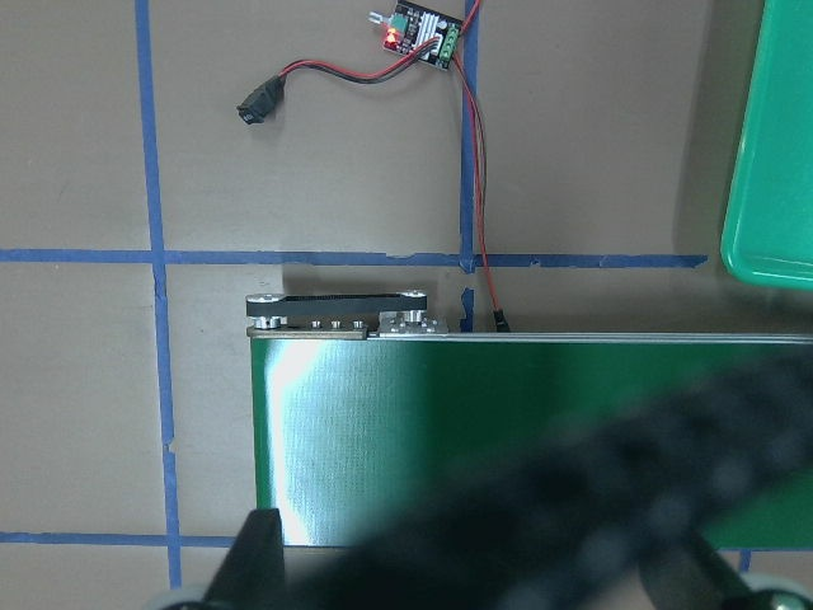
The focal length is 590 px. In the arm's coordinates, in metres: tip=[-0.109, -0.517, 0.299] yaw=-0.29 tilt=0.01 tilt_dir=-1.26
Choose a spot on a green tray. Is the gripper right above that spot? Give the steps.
Green tray: at (766, 248)
Where the gripper would land: (429, 351)
Offset right in the picture ≈ 0.261 m
Offset up in the picture ≈ 0.062 m
Picture right, in the arm's axes = (cos(yaw), sin(yaw)) = (cos(-0.29), sin(-0.29)) = (0.958, -0.286)
Picture up, in the arm's axes = (-sin(yaw), cos(yaw)) = (0.286, 0.958)
Move = offset right × picture right + offset up × picture up = 0.261 × (0.958, -0.286) + 0.062 × (0.286, 0.958) = (0.268, -0.015) m
Target = tip + move = (-0.109, -0.517) + (0.268, -0.015) = (0.159, -0.532) m
Distance to move = √(0.268² + (-0.015)²) = 0.268 m
Lined up (within 0.02 m)? 0.268 ≥ 0.02, so no
